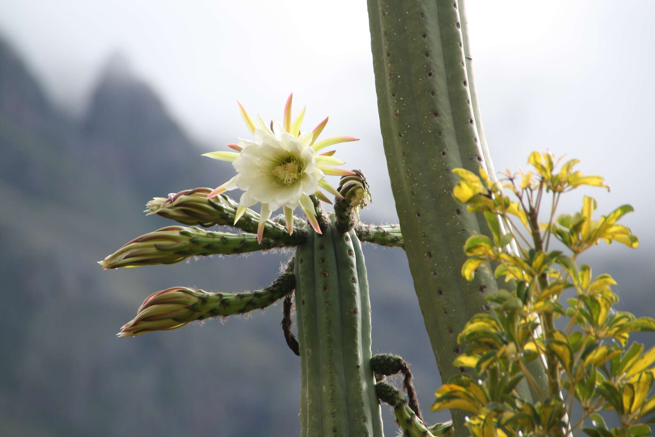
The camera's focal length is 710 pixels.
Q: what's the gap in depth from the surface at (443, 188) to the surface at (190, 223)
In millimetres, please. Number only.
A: 120
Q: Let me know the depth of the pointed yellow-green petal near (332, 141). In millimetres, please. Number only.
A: 668
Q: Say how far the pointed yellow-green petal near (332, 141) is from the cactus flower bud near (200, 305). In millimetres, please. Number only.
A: 225
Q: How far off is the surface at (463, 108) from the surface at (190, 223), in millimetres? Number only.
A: 309
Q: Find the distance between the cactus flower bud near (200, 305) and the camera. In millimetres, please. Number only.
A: 740
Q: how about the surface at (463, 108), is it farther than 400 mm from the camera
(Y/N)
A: Y
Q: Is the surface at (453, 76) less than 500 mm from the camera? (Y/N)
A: N
